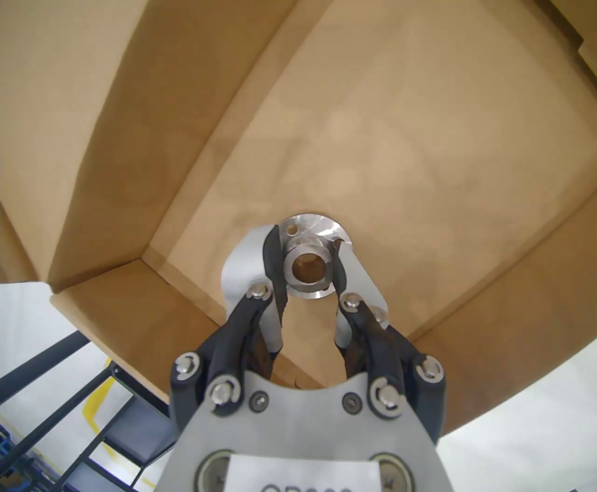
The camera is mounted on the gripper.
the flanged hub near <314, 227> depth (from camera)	13.9 centimeters
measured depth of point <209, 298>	17.4 centimeters
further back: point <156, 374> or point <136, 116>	point <156, 374>
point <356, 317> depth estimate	8.4 centimeters
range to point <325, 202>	14.0 centimeters
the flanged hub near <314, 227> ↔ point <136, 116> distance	10.3 centimeters
